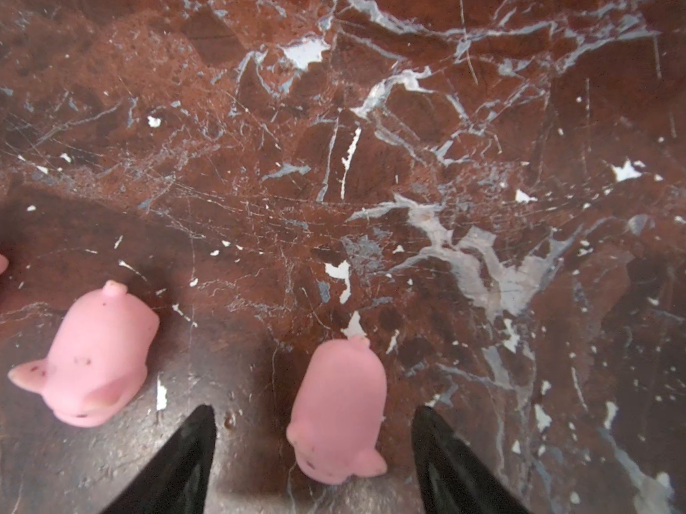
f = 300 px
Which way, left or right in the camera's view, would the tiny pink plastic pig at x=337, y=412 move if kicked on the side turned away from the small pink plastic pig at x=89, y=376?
left
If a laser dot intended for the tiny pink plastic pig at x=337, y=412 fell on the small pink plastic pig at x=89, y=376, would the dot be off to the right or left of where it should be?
left
